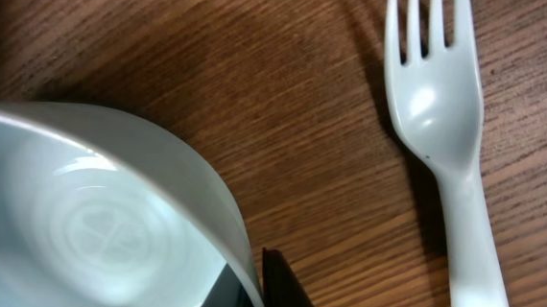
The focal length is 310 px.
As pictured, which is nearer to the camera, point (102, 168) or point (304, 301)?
point (304, 301)

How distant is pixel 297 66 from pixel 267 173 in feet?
0.117

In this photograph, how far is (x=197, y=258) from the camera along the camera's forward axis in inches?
4.48

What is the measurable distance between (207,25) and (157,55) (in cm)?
1.7

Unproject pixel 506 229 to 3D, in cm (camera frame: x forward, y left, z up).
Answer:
(11.5, -8.4, -2.8)

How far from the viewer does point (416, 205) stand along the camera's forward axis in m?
0.110

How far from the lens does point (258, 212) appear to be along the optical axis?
0.110 meters

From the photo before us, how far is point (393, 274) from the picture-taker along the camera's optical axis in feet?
0.401

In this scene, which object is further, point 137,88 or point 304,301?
point 137,88

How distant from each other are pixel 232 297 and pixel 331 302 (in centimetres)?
7.8

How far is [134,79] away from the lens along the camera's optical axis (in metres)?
0.091

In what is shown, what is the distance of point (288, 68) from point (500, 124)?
0.069 m

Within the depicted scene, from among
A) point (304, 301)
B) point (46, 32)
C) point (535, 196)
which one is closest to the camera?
point (304, 301)

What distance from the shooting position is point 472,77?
86 millimetres

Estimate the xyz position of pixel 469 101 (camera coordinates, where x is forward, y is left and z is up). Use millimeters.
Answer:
(87, -55, 15)

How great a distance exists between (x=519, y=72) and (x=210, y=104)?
3.63 inches

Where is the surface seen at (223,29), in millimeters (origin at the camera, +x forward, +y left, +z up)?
(86, 14, 35)

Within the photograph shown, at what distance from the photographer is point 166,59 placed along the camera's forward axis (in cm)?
8.9

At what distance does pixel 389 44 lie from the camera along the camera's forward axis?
0.085m

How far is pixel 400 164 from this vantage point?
0.340 feet

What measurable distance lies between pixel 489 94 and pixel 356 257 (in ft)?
0.231

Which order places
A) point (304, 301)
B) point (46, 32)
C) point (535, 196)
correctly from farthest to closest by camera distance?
point (535, 196) → point (46, 32) → point (304, 301)

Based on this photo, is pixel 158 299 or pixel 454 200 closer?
pixel 454 200
